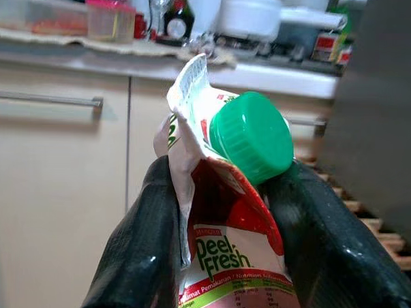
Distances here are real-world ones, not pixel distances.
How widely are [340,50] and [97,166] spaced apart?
792 mm

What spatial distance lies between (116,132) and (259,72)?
287mm

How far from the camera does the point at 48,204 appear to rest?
55.3 cm

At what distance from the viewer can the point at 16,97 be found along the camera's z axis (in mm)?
444

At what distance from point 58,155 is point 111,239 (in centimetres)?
51.6

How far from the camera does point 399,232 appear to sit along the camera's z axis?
0.38 meters

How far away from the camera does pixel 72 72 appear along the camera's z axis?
1.476 feet

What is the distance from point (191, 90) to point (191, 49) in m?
0.49

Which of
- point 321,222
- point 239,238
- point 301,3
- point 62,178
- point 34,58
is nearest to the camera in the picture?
point 321,222

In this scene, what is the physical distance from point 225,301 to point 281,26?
3.024 ft

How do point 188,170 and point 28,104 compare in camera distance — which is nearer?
point 188,170

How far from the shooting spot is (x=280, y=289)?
0.277 feet

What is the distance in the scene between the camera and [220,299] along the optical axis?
87 millimetres

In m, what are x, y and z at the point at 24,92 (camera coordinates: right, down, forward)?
(-0.303, -0.103, 0.452)

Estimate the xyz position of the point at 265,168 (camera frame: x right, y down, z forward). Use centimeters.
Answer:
(1.6, 0.4, 7.3)

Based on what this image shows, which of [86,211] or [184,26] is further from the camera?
[184,26]

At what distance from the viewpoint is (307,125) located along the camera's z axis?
56.5 centimetres

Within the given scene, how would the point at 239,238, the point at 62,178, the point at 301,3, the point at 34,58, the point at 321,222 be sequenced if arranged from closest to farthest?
the point at 321,222 → the point at 239,238 → the point at 34,58 → the point at 62,178 → the point at 301,3

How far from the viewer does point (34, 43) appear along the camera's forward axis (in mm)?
410

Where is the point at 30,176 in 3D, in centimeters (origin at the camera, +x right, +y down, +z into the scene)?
(-33.4, 4.2, 52.0)

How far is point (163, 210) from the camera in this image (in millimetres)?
66

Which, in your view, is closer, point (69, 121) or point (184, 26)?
point (69, 121)

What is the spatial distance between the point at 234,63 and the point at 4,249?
0.61 metres
